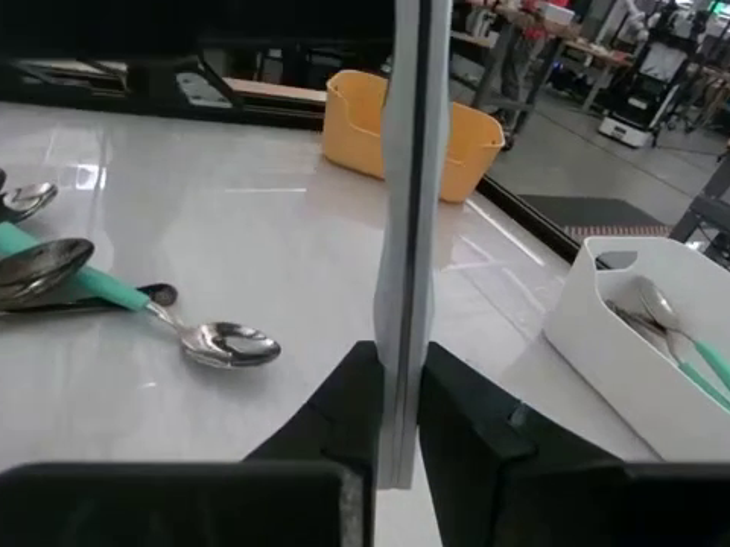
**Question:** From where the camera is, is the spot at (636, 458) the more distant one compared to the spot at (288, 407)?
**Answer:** Yes.

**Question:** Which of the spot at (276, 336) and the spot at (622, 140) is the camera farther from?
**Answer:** The spot at (622, 140).

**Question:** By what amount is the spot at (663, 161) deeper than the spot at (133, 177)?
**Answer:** 162.8 inches.

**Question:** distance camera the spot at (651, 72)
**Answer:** 187.8 inches.

